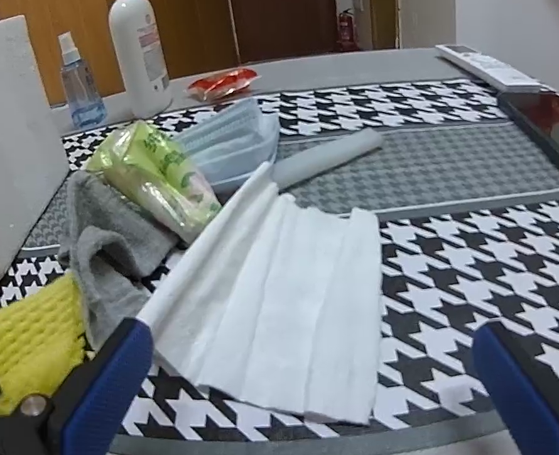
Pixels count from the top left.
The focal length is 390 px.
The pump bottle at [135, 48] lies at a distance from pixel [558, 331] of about 44 cm.
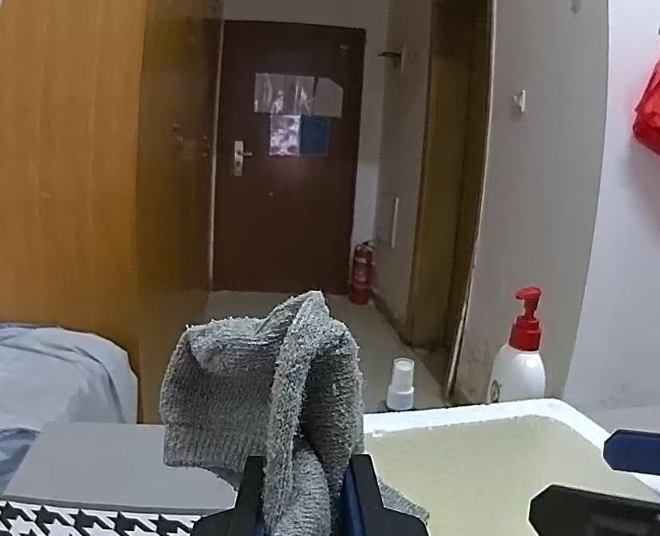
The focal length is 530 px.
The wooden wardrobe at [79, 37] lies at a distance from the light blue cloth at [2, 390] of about 91 cm.
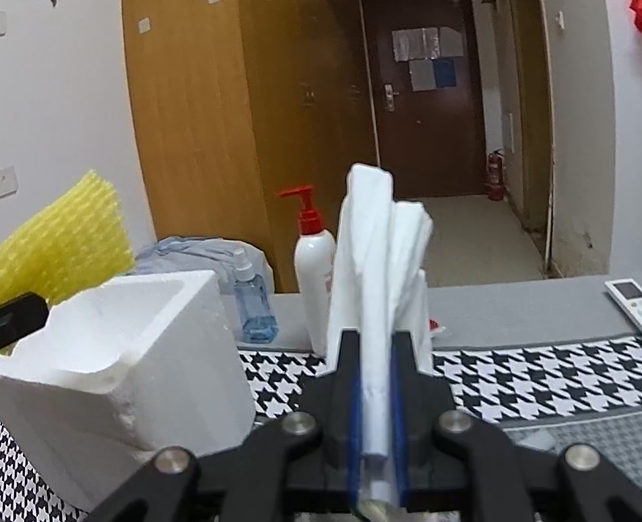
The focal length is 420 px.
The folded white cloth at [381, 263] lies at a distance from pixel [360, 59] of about 363 cm.
